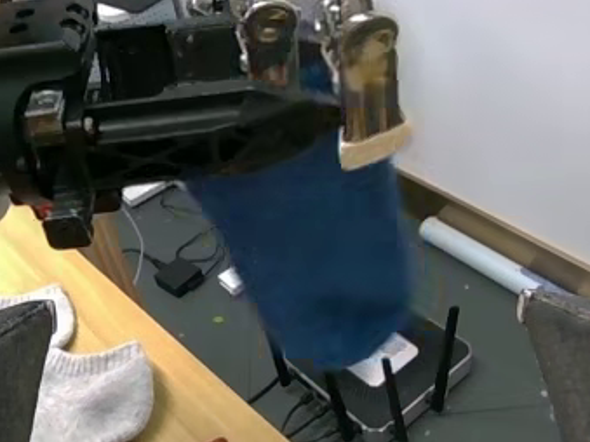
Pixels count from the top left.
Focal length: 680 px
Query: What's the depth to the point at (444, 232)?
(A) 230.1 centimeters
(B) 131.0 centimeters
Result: B
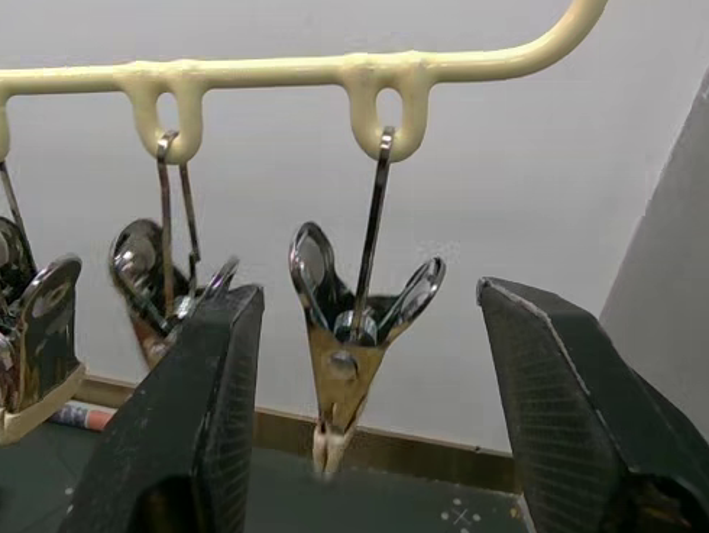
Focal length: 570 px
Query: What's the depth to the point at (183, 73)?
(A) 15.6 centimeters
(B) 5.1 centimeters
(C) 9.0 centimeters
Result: A
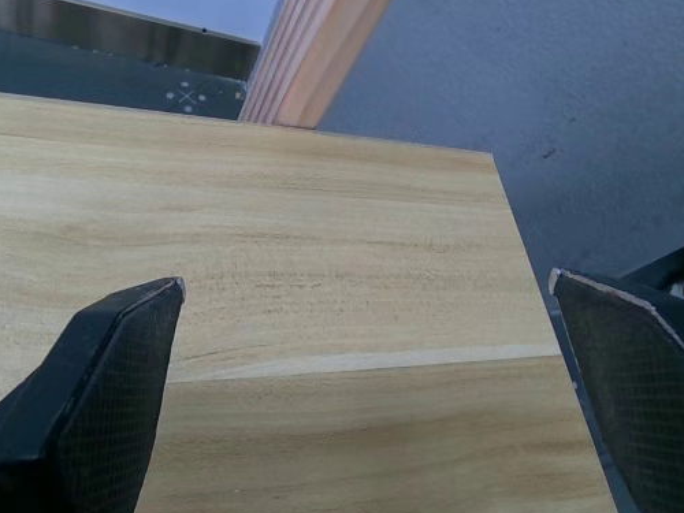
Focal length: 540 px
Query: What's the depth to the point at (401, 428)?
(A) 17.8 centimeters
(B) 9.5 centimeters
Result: A
